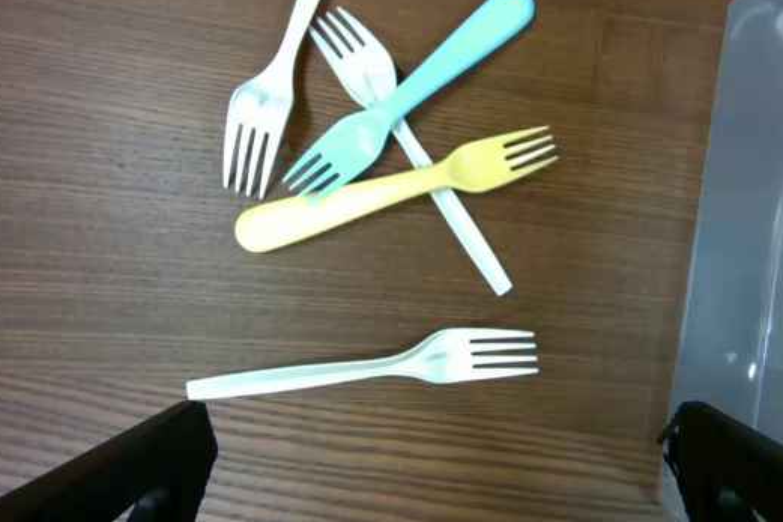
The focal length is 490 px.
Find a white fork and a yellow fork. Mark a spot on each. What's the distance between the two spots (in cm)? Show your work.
White fork: at (444, 361), depth ~ 24.1 cm
Yellow fork: at (481, 167), depth ~ 24.2 cm
Gap in the image plane ~ 9.7 cm
Depth gap = 24.2 - 24.1 = 0.1 cm
Distance = sqrt(gap in the image plane**2 + depth gap**2) = sqrt(9.7**2 + 0.1**2) = 9.7 cm
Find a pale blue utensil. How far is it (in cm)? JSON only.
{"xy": [344, 152], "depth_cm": 23.1}
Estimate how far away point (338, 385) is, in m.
0.239
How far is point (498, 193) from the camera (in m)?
0.250
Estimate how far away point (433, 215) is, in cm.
24.7
